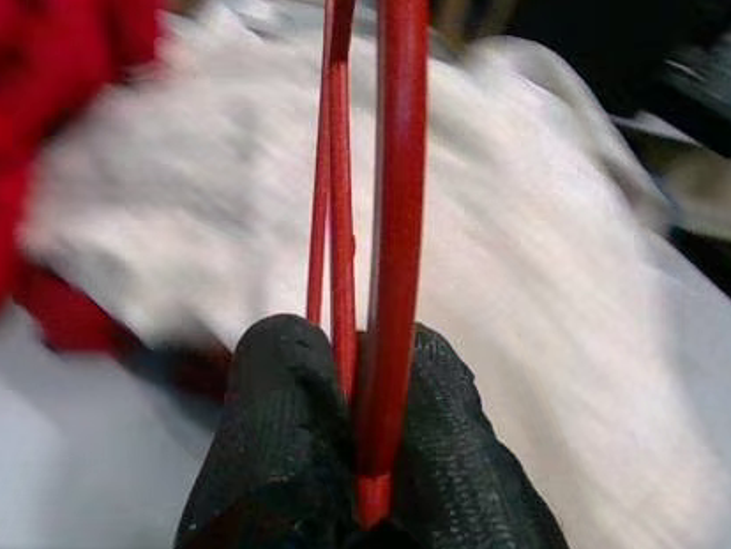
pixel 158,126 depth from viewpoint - 11.7 inches
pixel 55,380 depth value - 9.5 inches
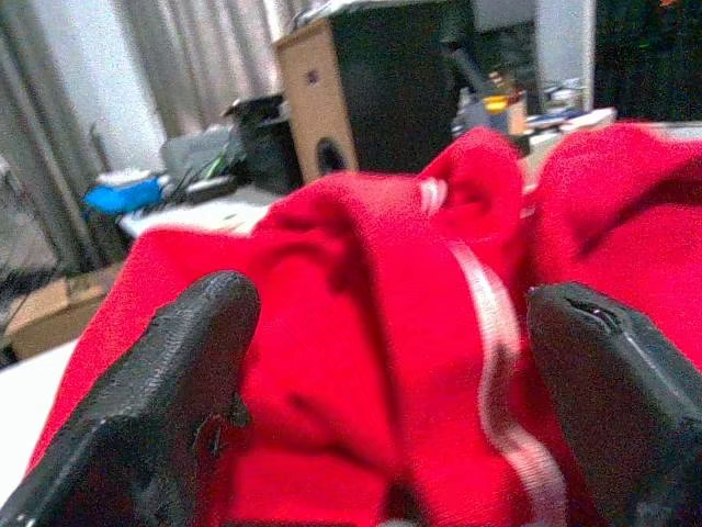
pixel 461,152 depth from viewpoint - 6.0 inches
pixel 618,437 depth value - 2.7 inches
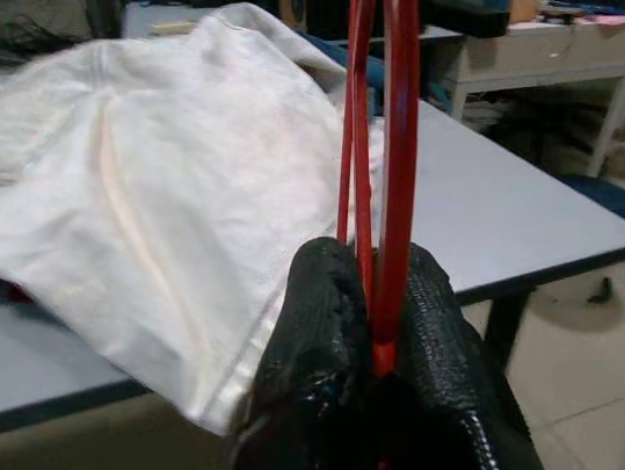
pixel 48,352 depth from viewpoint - 10.7 inches
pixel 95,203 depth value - 10.3 inches
